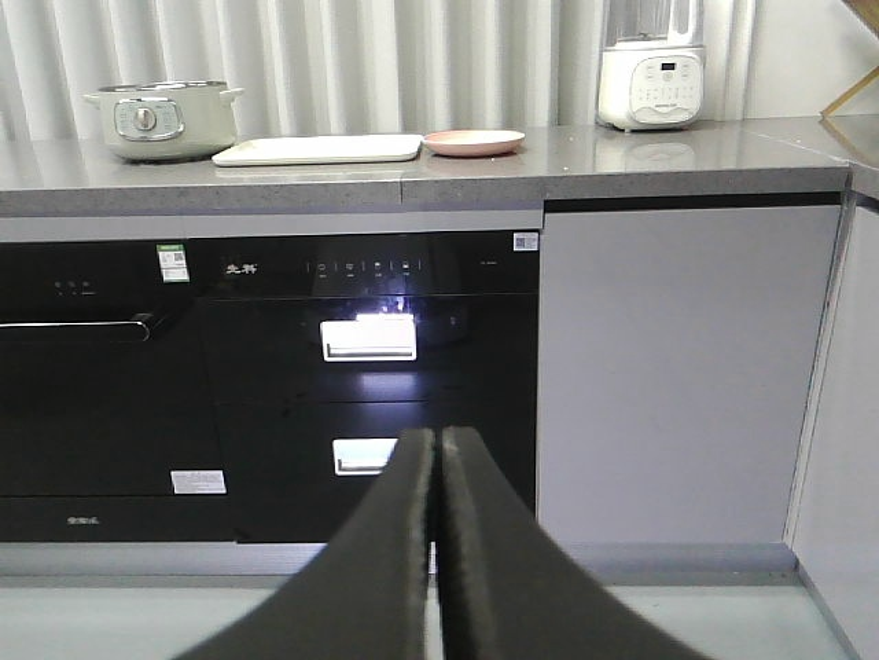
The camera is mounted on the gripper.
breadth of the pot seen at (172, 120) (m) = 0.13
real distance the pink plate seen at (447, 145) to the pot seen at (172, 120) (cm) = 50
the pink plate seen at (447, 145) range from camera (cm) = 122
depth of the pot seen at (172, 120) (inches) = 49
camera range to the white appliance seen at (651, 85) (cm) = 139
